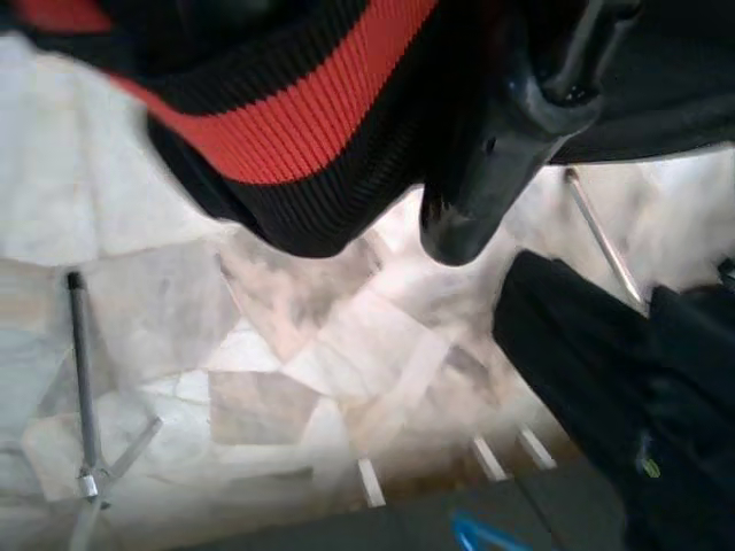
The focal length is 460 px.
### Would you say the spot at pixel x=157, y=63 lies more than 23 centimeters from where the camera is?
no

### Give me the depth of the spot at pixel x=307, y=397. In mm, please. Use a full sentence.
The spot at pixel x=307, y=397 lies at roughly 1139 millimeters from the camera.

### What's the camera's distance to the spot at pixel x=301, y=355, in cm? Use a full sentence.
From where the picture was taken, the spot at pixel x=301, y=355 is about 106.7 centimeters away.

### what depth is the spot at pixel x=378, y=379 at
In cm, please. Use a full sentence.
The depth of the spot at pixel x=378, y=379 is 118.5 centimeters.

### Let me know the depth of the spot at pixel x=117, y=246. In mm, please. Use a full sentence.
The range from the camera to the spot at pixel x=117, y=246 is 826 millimeters.

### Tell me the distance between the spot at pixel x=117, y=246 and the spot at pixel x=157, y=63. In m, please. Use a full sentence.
The distance separating the spot at pixel x=117, y=246 and the spot at pixel x=157, y=63 is roughly 0.839 meters.

